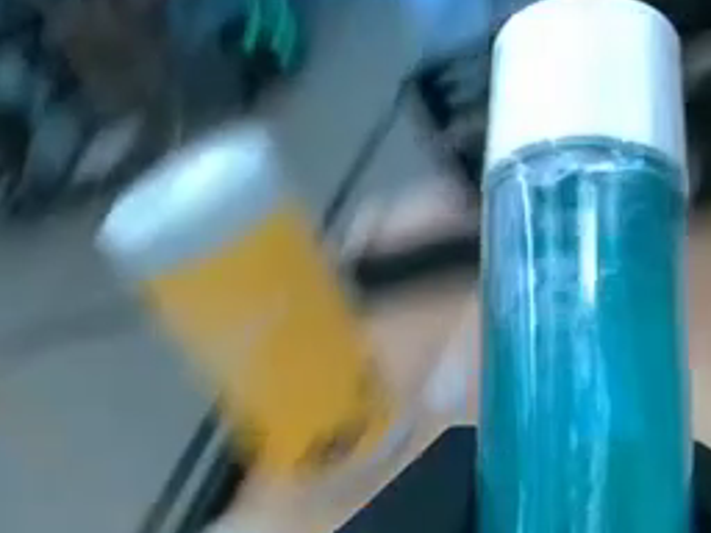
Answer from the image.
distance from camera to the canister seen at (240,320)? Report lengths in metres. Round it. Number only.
0.52
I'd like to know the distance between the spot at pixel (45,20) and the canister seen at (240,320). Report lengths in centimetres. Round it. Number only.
461
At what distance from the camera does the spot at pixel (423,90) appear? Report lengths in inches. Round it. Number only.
13
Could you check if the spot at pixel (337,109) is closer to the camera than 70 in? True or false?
false
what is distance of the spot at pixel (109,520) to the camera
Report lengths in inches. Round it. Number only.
91
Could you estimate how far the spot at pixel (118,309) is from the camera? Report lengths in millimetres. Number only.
3480
